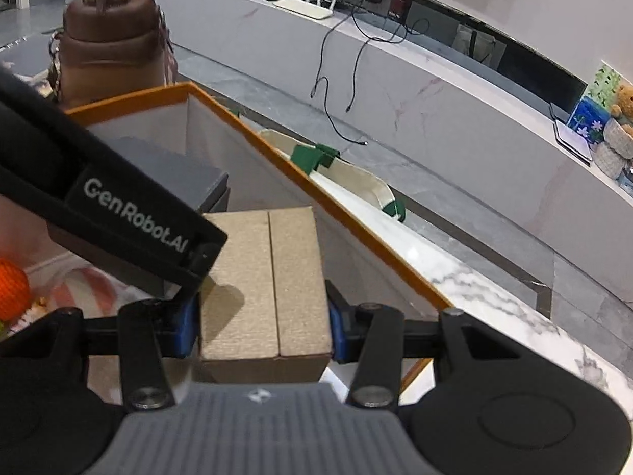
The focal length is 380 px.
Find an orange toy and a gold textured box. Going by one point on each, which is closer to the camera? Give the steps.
Orange toy: pixel (3, 281), depth ≈ 19.2 cm
Gold textured box: pixel (266, 281), depth ≈ 11.6 cm
Depths: 11.6 < 19.2
Closer to the camera: gold textured box
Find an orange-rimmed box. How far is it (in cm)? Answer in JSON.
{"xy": [228, 118], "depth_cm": 22.2}
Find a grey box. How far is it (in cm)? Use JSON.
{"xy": [187, 174], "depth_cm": 19.1}
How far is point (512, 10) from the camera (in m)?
0.96
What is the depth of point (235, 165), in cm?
23.4
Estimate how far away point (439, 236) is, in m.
0.95
